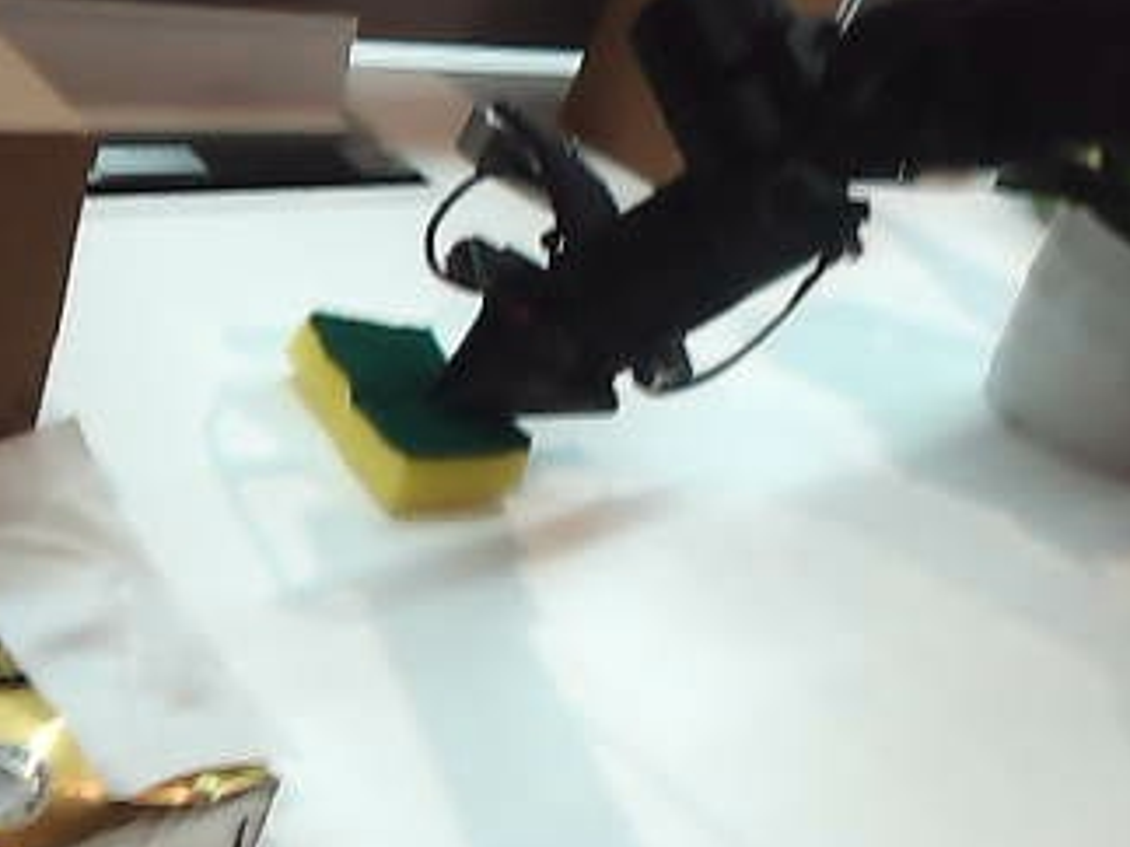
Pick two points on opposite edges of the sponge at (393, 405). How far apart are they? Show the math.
Actual span ≈ 11.8 cm
Edges: (310, 316), (491, 510)
Span in the image = √((491 − 310)² + (510 − 316)²) = 265 px
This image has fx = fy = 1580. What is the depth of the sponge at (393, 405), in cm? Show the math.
Distance from the camera = focal length × actual span / span in the image = 1580 × 11.8 / 265 = 70.4 cm
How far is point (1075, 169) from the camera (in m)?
0.888
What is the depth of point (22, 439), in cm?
48.0
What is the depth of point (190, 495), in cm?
61.7
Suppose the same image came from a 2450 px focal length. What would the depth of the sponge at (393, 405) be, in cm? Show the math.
Distance from the camera = focal length × actual span / span in the image = 2450 × 11.8 / 265 = 109.1 cm
